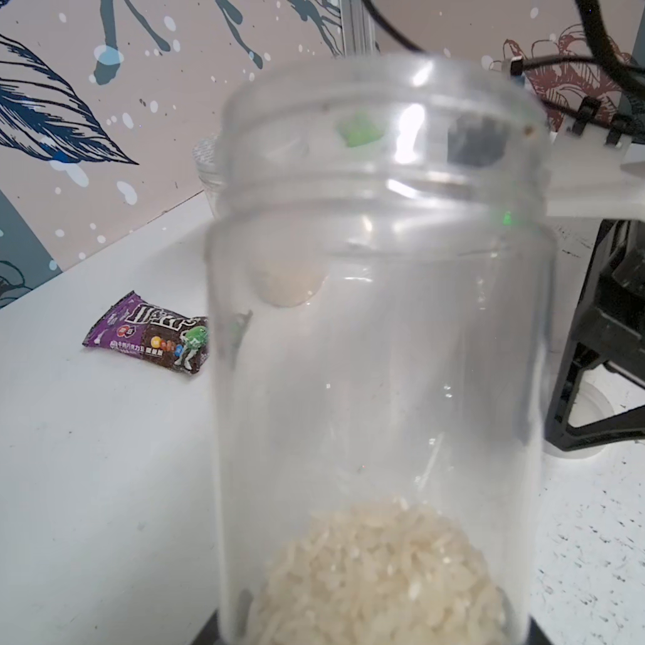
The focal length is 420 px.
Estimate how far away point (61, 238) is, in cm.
48.5
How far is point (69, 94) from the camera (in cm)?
45.3
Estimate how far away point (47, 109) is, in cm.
44.1
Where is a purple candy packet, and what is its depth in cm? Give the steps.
Location: (142, 330)
Opposite edges: (142, 358), (156, 307)
Apparent size = sqrt((156 - 142)**2 + (358 - 307)**2) = 53 px
True size ~ 4.2 cm
Distance = focal length * true size / apparent size = 420 * 4.2 / 53 = 33.3 cm
